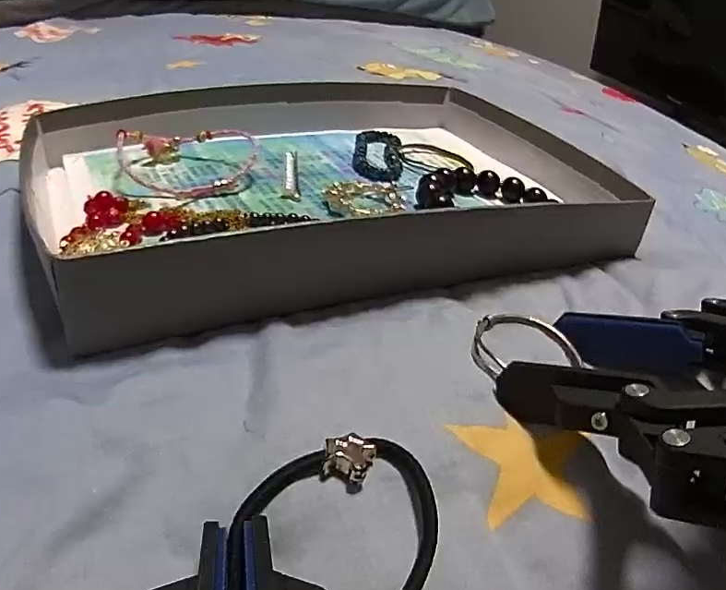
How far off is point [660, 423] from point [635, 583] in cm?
approx. 4.3 cm
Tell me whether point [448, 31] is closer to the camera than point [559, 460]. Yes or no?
no
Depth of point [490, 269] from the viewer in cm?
approx. 23.5 cm
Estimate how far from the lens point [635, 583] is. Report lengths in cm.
approx. 12.8 cm
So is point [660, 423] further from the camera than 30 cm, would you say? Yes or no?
no
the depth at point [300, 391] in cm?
approx. 15.7 cm
